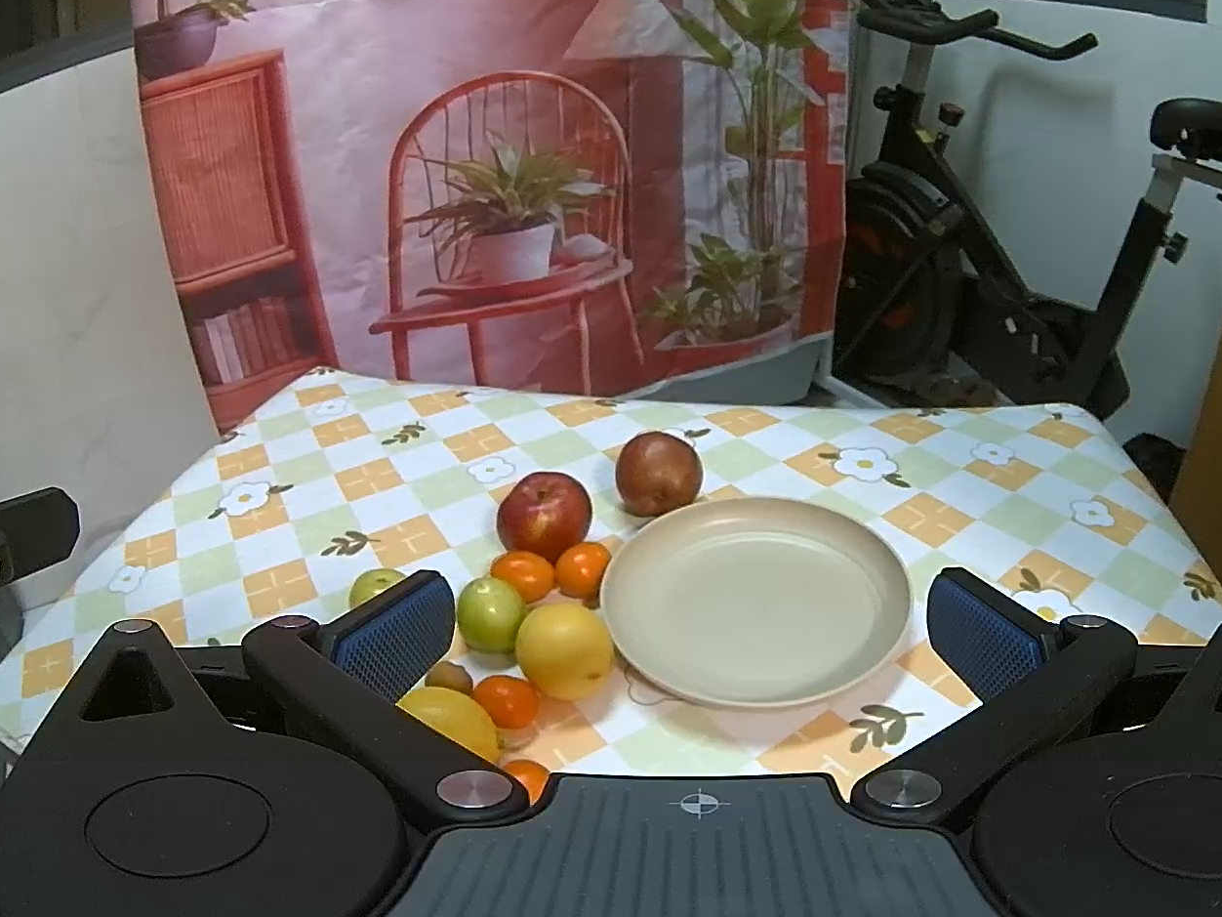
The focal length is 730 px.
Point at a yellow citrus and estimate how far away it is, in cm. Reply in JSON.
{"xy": [565, 648], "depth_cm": 37.5}
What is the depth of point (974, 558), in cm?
49.4
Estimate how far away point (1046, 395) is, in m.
1.28
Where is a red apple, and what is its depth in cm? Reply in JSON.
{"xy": [543, 510], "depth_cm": 47.9}
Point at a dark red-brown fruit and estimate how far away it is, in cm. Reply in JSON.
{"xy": [659, 473], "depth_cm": 52.9}
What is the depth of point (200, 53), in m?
0.71
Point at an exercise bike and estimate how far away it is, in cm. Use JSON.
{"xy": [998, 270], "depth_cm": 126.7}
